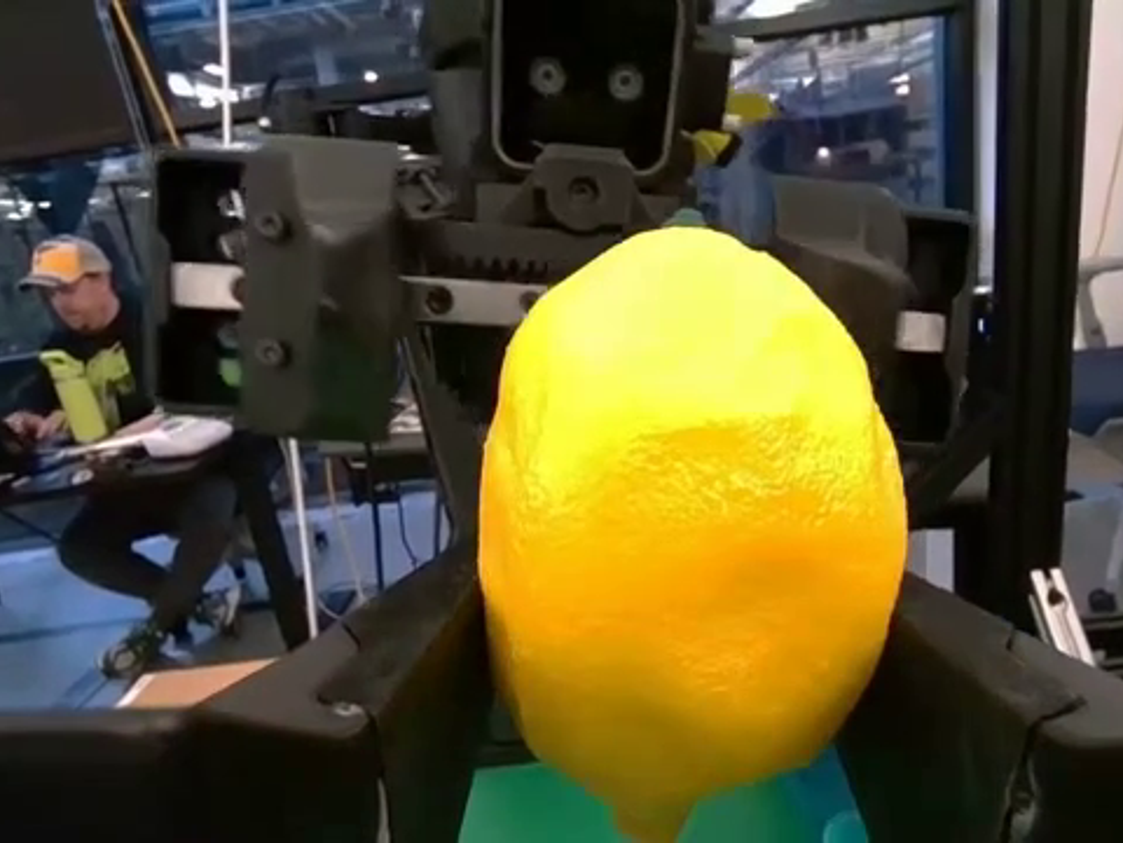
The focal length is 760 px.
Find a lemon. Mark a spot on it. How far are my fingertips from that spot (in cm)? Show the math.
Where the fingertips would meet: at (661, 562), depth ≈ 11.0 cm
Lemon: at (696, 511), depth ≈ 7.5 cm
Forward = object depth − fingertip depth = 7.5 − 11.0 = -3.5 cm
Right of the fingertips ≈ 0.0 cm
Down from the fingertips ≈ -1.1 cm
Total distance = √(forward² + right² + down²) = √((-3.5)² + 0.0² + (-1.1)²) = 3.7 cm
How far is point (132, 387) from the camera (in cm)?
234.8
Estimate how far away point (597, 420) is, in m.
0.077
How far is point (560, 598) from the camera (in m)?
0.078
